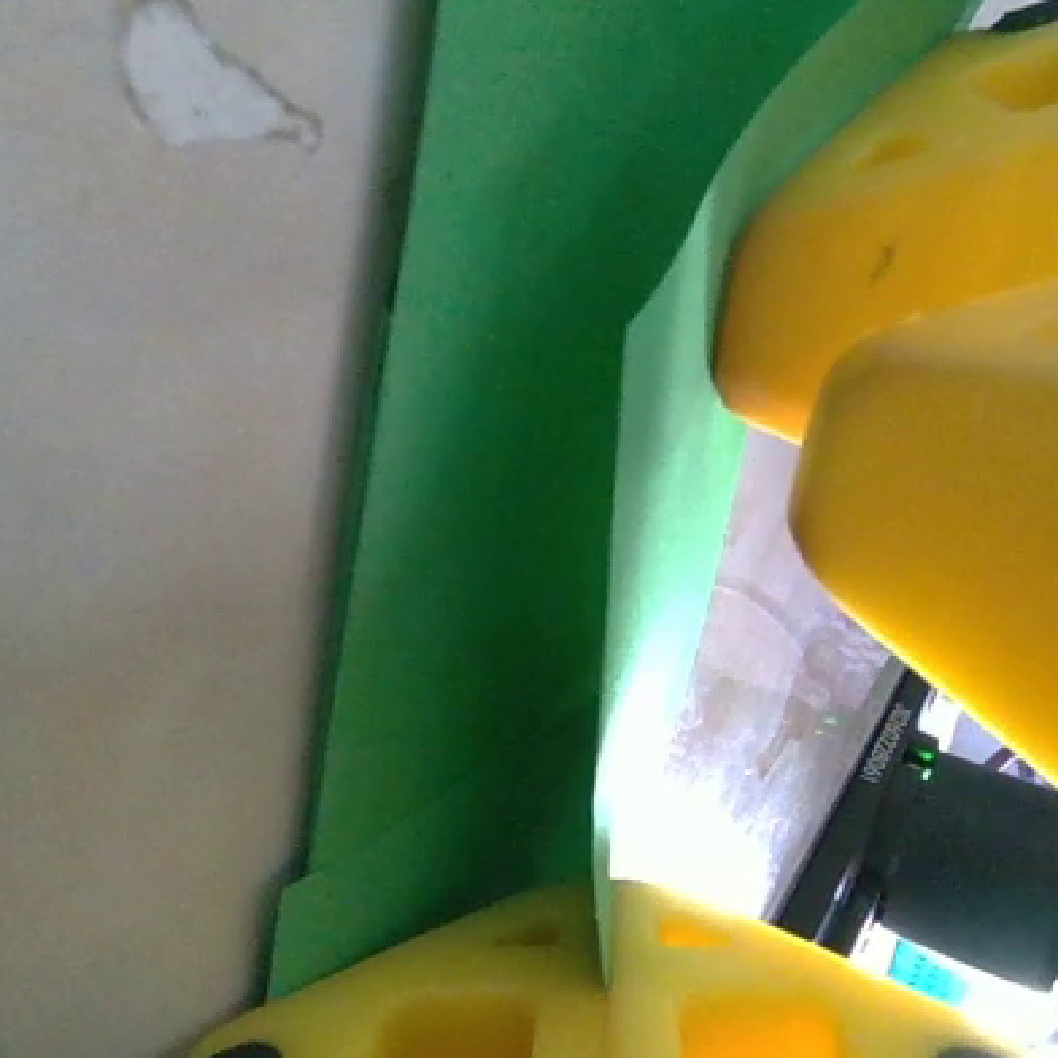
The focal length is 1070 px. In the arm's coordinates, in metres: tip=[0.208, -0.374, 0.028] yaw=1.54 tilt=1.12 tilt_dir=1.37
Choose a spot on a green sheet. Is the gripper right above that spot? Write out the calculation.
Green sheet: pixel (619, 25)
Spot straight below the gripper: (528, 899)
Gap right in the picture ~ 0.017 m
Gap up in the picture ~ 0.071 m
Picture right, in the arm's axes = (cos(yaw), sin(yaw)) = (cos(1.54), sin(1.54)) = (0.031, 1.000)
Picture up, in the arm's axes = (-sin(yaw), cos(yaw)) = (-1.000, 0.031)
Move = gap right * picture right + gap up * picture up = 0.017 * (0.031, 1.000) + 0.071 * (-1.000, 0.031) = (-0.070, 0.019) m
Goal = tip + move = (0.208, -0.374) + (-0.070, 0.019) = (0.138, -0.355) m
Distance to move = sqrt((-0.070)**2 + 0.019**2) = 0.073 m
Lined up (within 0.02 m)? 0.073 >= 0.02, so no
